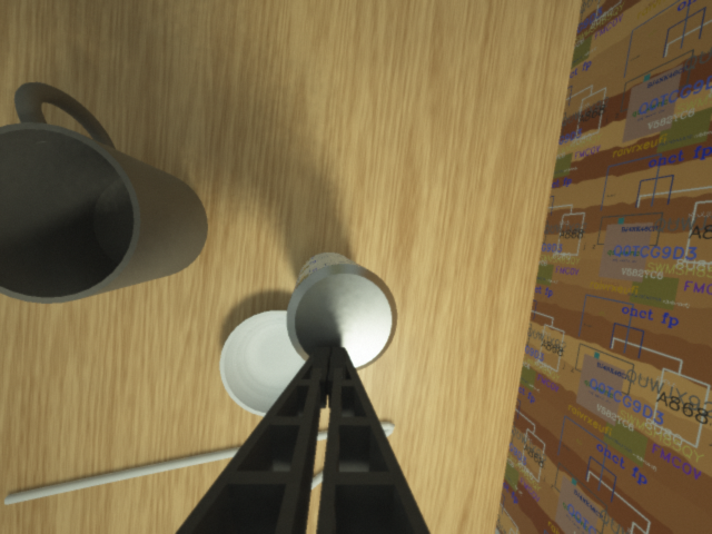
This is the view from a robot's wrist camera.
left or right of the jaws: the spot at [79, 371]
left
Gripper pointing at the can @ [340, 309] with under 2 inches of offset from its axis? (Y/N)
Y
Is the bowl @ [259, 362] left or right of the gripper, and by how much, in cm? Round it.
7 centimeters to the left
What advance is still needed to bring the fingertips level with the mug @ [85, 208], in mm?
114 millimeters
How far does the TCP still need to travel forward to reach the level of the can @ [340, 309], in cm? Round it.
1 centimeter
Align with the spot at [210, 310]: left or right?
left
